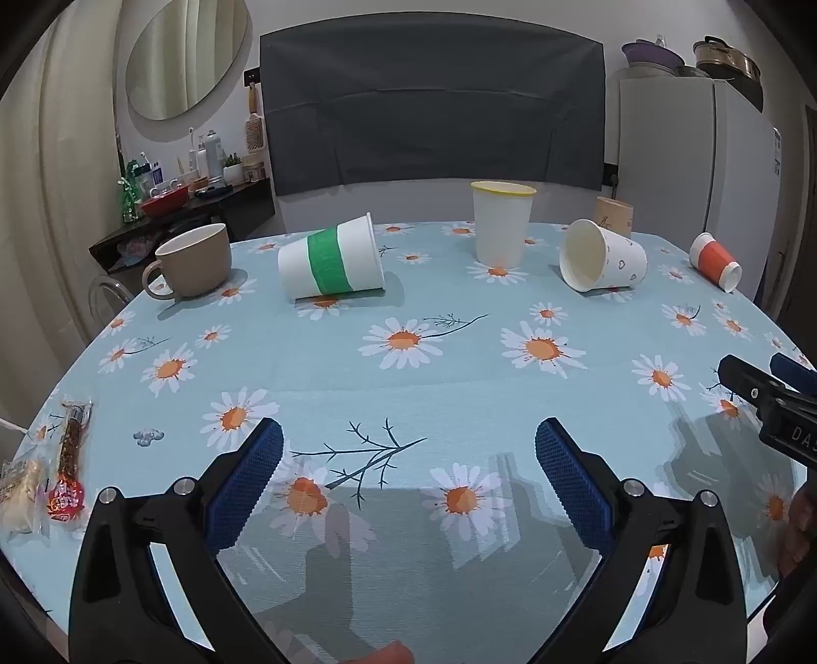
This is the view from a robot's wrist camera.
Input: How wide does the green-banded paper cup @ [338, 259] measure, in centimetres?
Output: About 5.8 centimetres, judging by the image.
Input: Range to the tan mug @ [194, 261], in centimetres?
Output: It's 28.7 centimetres away.
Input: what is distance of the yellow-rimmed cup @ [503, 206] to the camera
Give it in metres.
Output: Its depth is about 0.289 metres.
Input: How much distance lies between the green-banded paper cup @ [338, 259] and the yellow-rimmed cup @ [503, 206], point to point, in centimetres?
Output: My estimate is 17.2 centimetres.
